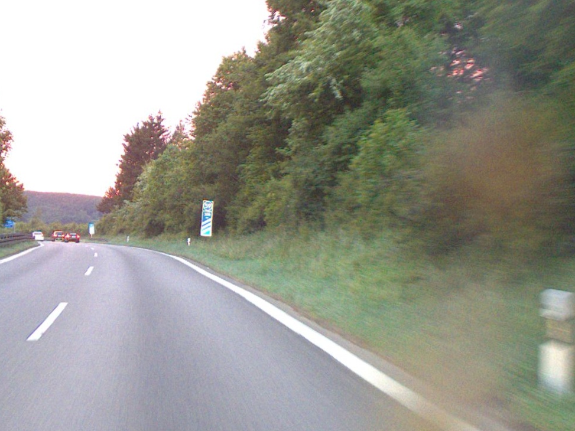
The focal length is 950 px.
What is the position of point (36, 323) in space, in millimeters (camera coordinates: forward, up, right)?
(14597, -1612, -3906)

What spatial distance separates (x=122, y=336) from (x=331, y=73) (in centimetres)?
2626

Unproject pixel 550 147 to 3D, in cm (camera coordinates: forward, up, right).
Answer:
(1494, 97, 395)

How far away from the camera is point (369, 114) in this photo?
36786 mm

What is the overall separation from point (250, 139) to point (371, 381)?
54142mm

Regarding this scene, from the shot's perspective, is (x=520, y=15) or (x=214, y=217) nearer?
(x=520, y=15)

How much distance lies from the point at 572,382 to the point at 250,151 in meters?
51.4

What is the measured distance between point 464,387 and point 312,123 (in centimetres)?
3331

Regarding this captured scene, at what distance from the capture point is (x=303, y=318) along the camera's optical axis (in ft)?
53.6

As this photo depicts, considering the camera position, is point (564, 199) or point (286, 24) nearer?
point (564, 199)

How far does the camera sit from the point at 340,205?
116 ft

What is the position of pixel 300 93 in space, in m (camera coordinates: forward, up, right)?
(39.17, 4.72, 0.50)

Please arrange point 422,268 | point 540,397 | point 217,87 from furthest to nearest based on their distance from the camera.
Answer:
1. point 217,87
2. point 422,268
3. point 540,397

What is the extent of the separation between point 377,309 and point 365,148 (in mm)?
15405

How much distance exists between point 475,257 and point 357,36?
71.7 ft

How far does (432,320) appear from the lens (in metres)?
12.2

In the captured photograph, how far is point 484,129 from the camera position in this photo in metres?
19.0

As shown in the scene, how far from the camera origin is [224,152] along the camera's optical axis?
65.4 meters

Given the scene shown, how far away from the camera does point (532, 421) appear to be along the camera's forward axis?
7785 mm

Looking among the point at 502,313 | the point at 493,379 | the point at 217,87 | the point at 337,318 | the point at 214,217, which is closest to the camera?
the point at 493,379

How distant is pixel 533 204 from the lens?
16.9 m

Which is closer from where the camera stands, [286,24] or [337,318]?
[337,318]

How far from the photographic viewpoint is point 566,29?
17831 mm
